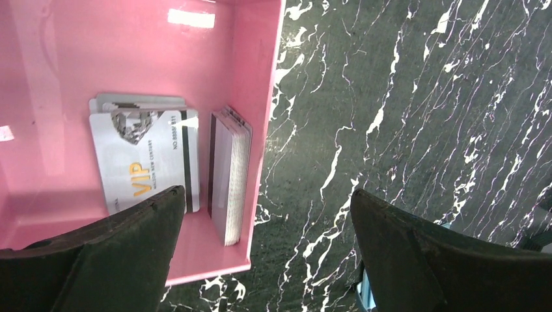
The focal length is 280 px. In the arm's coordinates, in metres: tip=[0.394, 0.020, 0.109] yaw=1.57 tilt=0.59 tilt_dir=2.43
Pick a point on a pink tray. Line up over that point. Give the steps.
Pink tray: at (189, 49)
Where the gripper would land: (242, 162)
Offset right in the picture ≈ -0.019 m
Offset up in the picture ≈ 0.066 m
Picture right, in the arm's axes = (cos(yaw), sin(yaw)) = (cos(1.57), sin(1.57)) = (0.001, 1.000)
Picture up, in the arm's axes = (-sin(yaw), cos(yaw)) = (-1.000, 0.001)
Move = offset right × picture right + offset up × picture up = -0.019 × (0.001, 1.000) + 0.066 × (-1.000, 0.001) = (-0.066, -0.019) m
Goal = tip + move = (0.394, 0.020) + (-0.066, -0.019) = (0.328, 0.001) m
Length of the move = √((-0.066)² + (-0.019)²) = 0.069 m
Lined up before the move (within 0.02 m)? 0.069 ≥ 0.02, so no
